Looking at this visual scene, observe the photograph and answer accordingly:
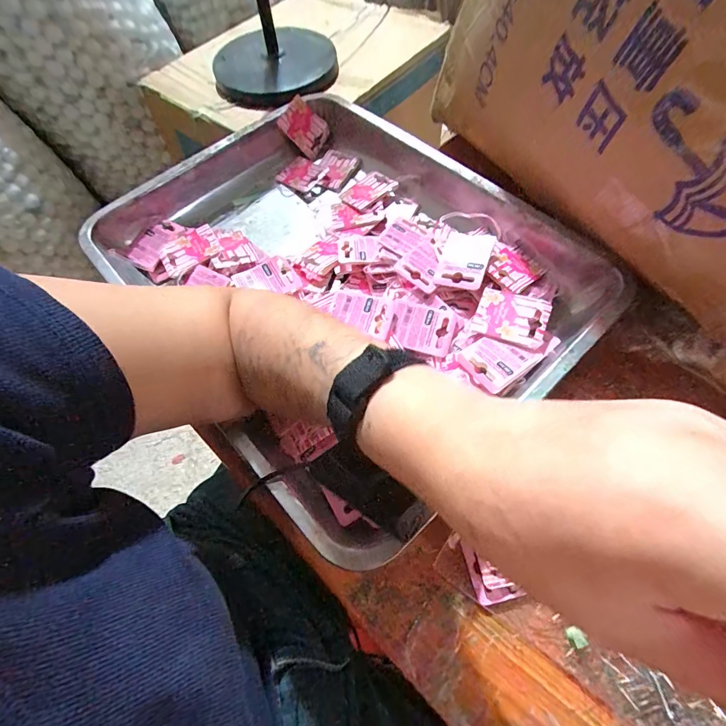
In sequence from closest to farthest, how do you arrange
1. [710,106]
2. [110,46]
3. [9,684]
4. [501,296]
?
[9,684]
[710,106]
[501,296]
[110,46]

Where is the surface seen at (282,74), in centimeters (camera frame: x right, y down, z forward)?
(-20.1, -72.1, 96.2)

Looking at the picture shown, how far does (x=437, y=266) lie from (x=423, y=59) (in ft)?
2.917

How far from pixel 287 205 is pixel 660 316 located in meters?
0.391

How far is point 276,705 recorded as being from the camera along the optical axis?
292 mm

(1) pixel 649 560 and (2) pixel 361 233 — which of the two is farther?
(2) pixel 361 233

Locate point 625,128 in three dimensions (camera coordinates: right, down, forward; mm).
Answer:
(177, -158, 259)

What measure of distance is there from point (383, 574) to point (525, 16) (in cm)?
43.6

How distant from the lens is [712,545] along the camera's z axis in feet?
0.254

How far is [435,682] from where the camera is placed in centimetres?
25.0

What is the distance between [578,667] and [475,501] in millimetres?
215

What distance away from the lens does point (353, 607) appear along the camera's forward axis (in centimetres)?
27.5

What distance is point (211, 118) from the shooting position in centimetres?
90.4

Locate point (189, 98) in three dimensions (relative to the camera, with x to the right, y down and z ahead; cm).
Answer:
(-40.4, -61.4, 89.4)

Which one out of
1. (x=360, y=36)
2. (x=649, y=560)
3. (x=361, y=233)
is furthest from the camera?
(x=360, y=36)

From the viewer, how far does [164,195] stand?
436 millimetres

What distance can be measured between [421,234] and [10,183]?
1.054 m

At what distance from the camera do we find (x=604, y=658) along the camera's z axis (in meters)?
0.246

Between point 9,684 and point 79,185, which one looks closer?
point 9,684

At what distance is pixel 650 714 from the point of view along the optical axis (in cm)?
23.2

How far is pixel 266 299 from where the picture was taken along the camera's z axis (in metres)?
0.268

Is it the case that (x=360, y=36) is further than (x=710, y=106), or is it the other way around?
(x=360, y=36)

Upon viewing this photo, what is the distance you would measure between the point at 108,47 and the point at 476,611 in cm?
136.8
